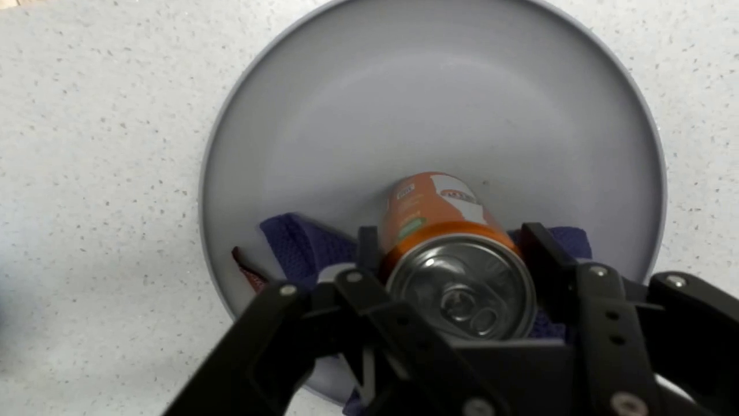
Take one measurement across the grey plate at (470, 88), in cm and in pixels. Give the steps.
True size ≈ 24.4 cm
Opposite edges: (204, 164), (654, 126)
Size in the image = √((654 − 204)² + (164 − 126)²) = 452 px
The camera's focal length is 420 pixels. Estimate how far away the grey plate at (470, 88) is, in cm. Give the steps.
Distance from the camera = focal length × true size / size in the image = 420 × 24.4 / 452 = 22.7 cm
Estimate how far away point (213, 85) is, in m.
0.241
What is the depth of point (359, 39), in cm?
22.4
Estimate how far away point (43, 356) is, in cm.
29.6
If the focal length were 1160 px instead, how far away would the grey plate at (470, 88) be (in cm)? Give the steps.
Distance from the camera = focal length × true size / size in the image = 1160 × 24.4 / 452 = 62.6 cm
